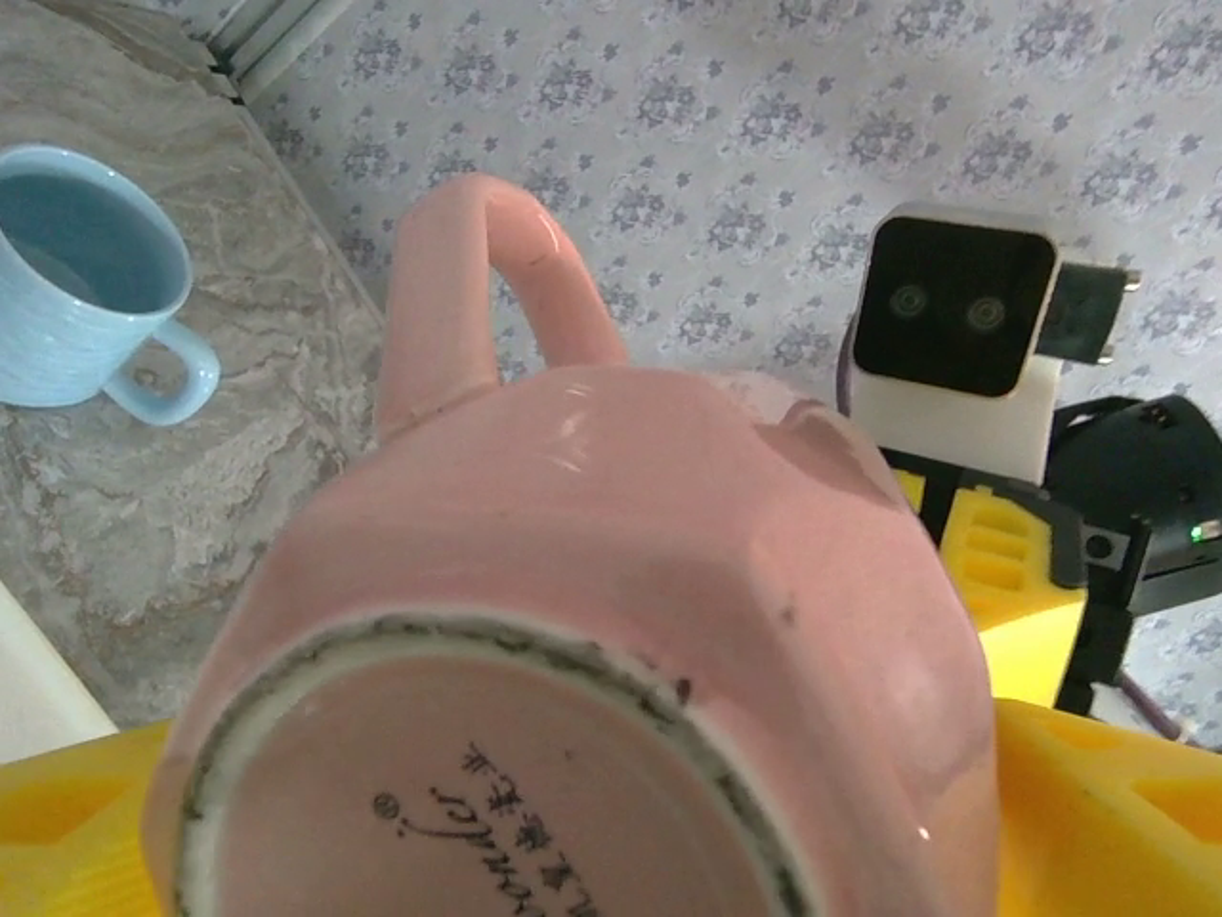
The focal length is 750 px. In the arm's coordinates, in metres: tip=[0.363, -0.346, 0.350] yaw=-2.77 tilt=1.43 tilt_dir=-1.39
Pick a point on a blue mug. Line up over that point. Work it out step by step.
Blue mug: at (96, 262)
Where the gripper would land: left of the image
Error right in the image ≈ -0.105 m, after correcting for the viewing angle (in raw pixels, the point is right of the landing spot)
Error up in the image ≈ 0.310 m
Image right, in the arm's axes = (cos(yaw), sin(yaw)) = (cos(-2.77), sin(-2.77)) = (-0.932, -0.363)
Image up, in the arm's axes = (-sin(yaw), cos(yaw)) = (0.363, -0.932)
Move = error right × image right + error up × image up = -0.105 × (-0.932, -0.363) + 0.310 × (0.363, -0.932) = (0.210, -0.251) m
Target = tip + move = (0.363, -0.346) + (0.210, -0.251) = (0.573, -0.597) m
Length of the move = √(0.210² + (-0.251)²) = 0.327 m
Lined up before the move (within 0.02 m)? 0.327 ≥ 0.02, so no
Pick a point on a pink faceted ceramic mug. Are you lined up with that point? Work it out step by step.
Pink faceted ceramic mug: at (617, 648)
Where the gripper would land: left of the image
Error right in the image ≈ -0.036 m, after correcting for the viewing angle (in raw pixels, the point is right of the landing spot)
Error up in the image ≈ -0.019 m
Image right, in the arm's axes = (cos(yaw), sin(yaw)) = (cos(-2.77), sin(-2.77)) = (-0.932, -0.363)
Image up, in the arm's axes = (-sin(yaw), cos(yaw)) = (0.363, -0.932)
Move = error right × image right + error up × image up = -0.036 × (-0.932, -0.363) + (-0.019) × (0.363, -0.932) = (0.027, 0.031) m
Target = tip + move = (0.363, -0.346) + (0.027, 0.031) = (0.390, -0.315) m
Length of the move = √(0.027² + 0.031²) = 0.041 m
Lined up (within 0.02 m)? 0.041 ≥ 0.02, so no
